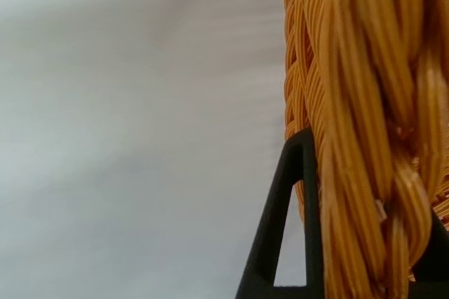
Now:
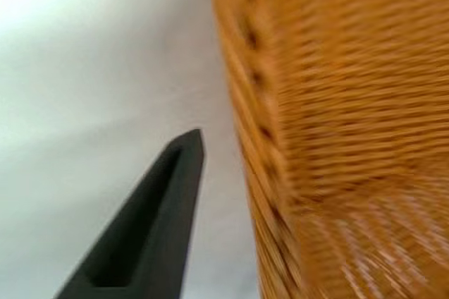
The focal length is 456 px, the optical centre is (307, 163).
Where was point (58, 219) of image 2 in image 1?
[51, 204]
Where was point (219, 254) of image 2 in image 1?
[239, 242]
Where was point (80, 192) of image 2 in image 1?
[77, 171]
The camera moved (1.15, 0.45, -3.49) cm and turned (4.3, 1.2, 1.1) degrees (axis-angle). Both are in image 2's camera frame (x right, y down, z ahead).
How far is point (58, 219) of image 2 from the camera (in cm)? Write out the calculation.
Same point in image 1: (51, 204)
Lens distortion: small
Corrected for the turn = (51, 204) rotated by (-4.3, -1.2, -1.1) degrees = (37, 245)
Disparity in y = 245 - 219 = 26 px
Pixels from centre = 245 - 163 = 82 px
Depth = (focal length * move down - pixels from centre * move ahead) / disparity = (456 * 0.45 - 82 * (-3.49)) / 26 = (205.2 - (-286.18)) / 26 = 491.38 / 26 = 18.9 cm
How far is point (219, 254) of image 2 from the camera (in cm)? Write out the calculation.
Same point in image 1: (239, 242)
Lens distortion: small
Corrected for the turn = (239, 242) rotated by (-4.3, -1.2, -1.1) degrees = (230, 280)
Disparity in y = 280 - 254 = 26 px
Pixels from centre = 280 - 163 = 117 px
Depth = (focal length * move down - pixels from centre * move ahead) / disparity = (456 * 0.45 - 117 * (-3.49)) / 26 = (205.2 - (-408.33)) / 26 = 613.53 / 26 = 23.6 cm
